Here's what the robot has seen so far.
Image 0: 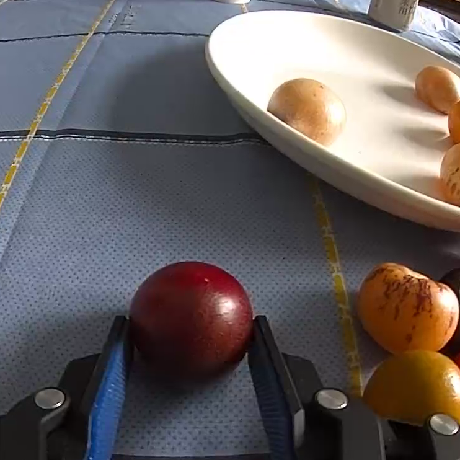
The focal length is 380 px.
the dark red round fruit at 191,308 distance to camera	10.3 cm
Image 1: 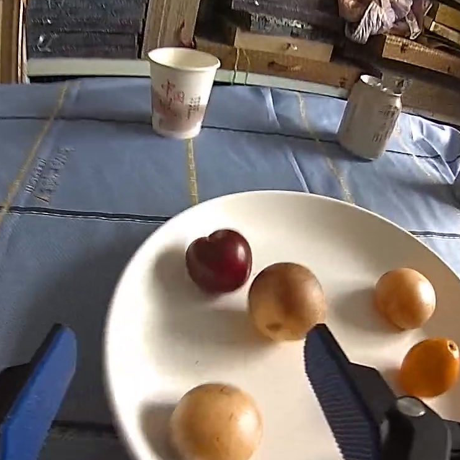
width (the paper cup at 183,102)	6.2 cm
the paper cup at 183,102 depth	36.5 cm
